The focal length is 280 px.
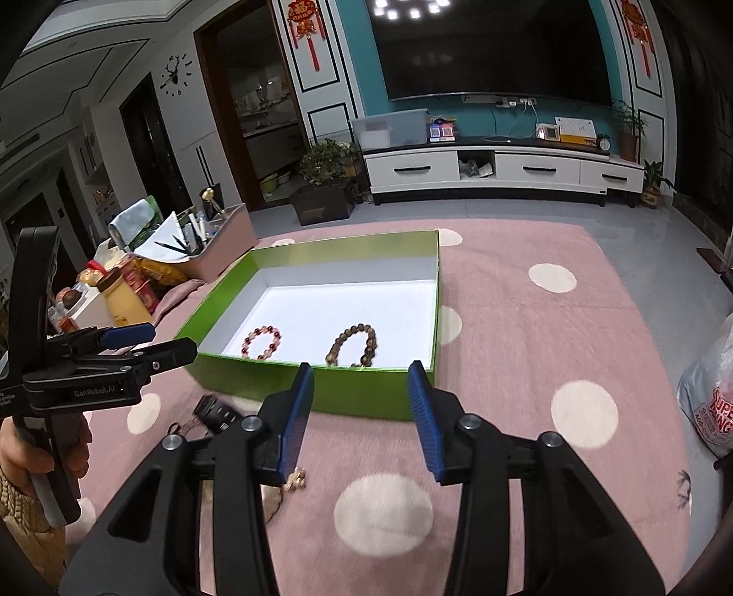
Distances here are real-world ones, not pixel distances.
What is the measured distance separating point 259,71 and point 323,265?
4387 mm

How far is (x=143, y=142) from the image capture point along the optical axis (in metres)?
2.49

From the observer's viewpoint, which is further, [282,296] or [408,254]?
[282,296]

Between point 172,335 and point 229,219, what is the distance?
0.890 ft

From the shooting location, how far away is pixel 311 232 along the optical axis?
578mm

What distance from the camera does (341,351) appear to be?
30.1cm

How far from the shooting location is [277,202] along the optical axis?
2617mm

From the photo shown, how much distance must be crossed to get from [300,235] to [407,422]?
0.47 m

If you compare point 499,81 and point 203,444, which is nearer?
point 203,444

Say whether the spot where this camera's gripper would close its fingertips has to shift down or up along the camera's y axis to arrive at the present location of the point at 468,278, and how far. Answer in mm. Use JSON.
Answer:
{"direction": "up", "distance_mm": 62}

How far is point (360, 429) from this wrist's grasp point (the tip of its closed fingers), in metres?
0.12

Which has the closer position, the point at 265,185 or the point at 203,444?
the point at 203,444

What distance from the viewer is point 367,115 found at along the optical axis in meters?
1.76

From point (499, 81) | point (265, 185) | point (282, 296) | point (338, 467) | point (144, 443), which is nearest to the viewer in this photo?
point (338, 467)

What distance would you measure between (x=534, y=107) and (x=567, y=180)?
57.3 centimetres

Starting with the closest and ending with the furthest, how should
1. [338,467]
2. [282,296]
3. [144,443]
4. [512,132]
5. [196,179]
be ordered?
1. [338,467]
2. [144,443]
3. [282,296]
4. [512,132]
5. [196,179]

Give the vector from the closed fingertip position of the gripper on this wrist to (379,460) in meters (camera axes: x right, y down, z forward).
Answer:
(0.013, 0.093, 0.069)

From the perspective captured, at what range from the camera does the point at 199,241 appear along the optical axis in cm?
50.8

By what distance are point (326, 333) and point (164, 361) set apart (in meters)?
0.20

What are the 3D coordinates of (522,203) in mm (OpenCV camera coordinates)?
(1023, -605, 1528)

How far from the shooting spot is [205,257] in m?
0.50

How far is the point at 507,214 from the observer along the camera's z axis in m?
1.44

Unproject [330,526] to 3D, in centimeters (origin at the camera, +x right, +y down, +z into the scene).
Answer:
(-2.3, 16.9, 15.8)

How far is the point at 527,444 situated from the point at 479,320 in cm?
24.2

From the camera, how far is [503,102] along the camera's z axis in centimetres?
140.1

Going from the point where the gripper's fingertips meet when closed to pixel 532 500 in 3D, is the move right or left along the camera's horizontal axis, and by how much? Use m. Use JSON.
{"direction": "right", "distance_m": 0.046}

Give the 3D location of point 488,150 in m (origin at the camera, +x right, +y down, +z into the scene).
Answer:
(0.805, -0.938, 1.495)
